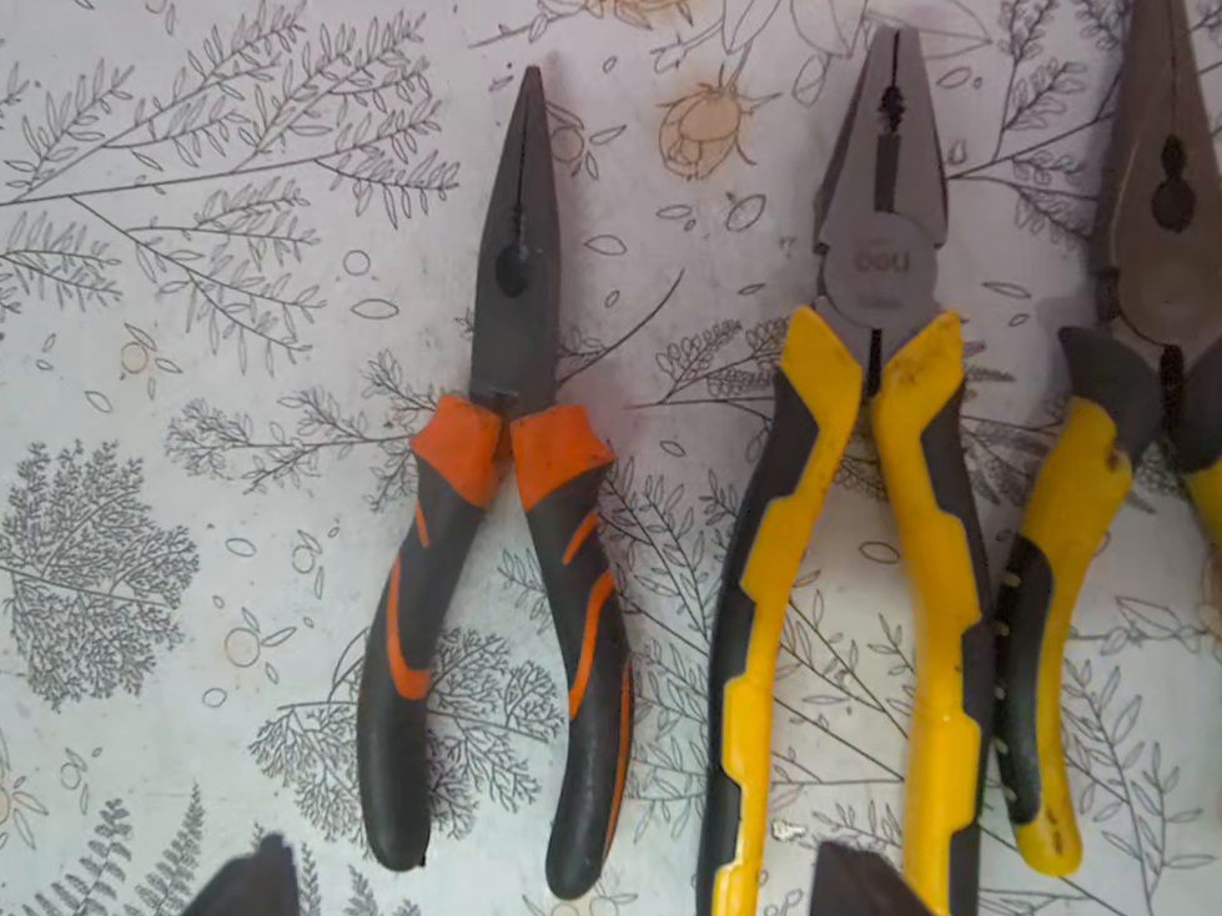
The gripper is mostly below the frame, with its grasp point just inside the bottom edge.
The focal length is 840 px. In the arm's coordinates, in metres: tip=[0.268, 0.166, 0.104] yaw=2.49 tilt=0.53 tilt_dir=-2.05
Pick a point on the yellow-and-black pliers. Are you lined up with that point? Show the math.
Yellow-and-black pliers: pixel (873, 341)
Going straight down, the gripper lands at: (584, 722)
Offset right in the image ~ 0.057 m
Offset up in the image ~ 0.071 m
Image right, in the arm's axes = (cos(yaw), sin(yaw)) = (cos(2.49), sin(2.49)) = (-0.795, 0.606)
Image up, in the arm's axes = (-sin(yaw), cos(yaw)) = (-0.606, -0.795)
Move = offset right * image right + offset up * image up = 0.057 * (-0.795, 0.606) + 0.071 * (-0.606, -0.795) = (-0.088, -0.022) m
Goal = tip + move = (0.268, 0.166) + (-0.088, -0.022) = (0.180, 0.144) m
Length of the move = sqrt((-0.088)**2 + (-0.022)**2) = 0.091 m
Lined up (within 0.02 m)? 0.091 >= 0.02, so no
